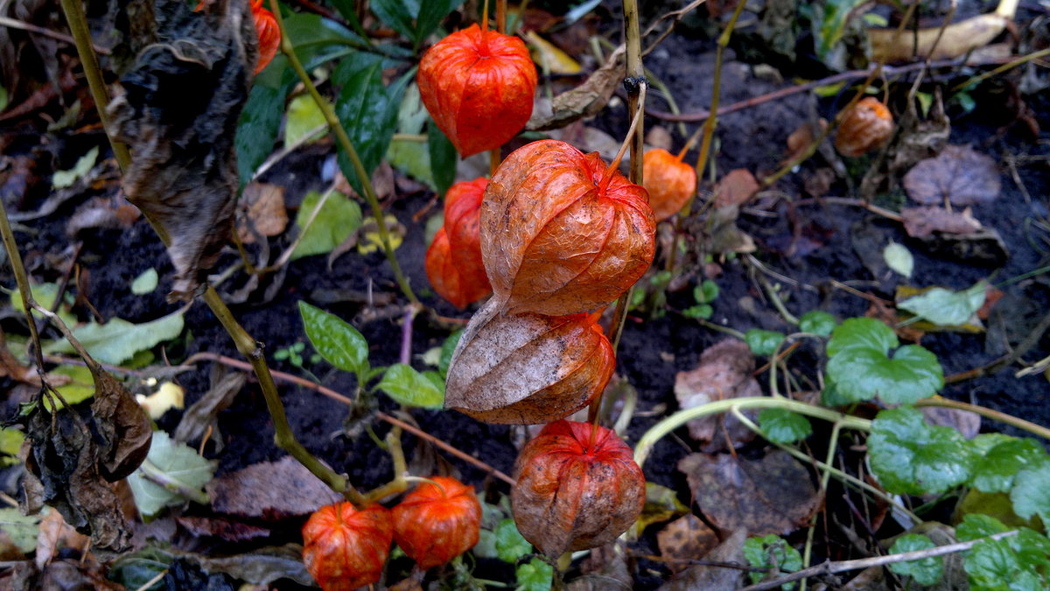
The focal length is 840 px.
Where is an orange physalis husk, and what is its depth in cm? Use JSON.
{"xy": [563, 230], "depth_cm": 20.7}
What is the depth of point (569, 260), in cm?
20.7
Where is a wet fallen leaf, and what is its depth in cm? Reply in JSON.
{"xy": [752, 491], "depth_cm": 34.7}
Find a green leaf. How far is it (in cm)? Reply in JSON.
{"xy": [366, 111], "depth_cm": 33.9}
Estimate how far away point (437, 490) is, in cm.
28.9
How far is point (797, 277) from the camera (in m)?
0.45
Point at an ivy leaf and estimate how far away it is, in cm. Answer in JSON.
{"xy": [877, 367], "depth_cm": 33.2}
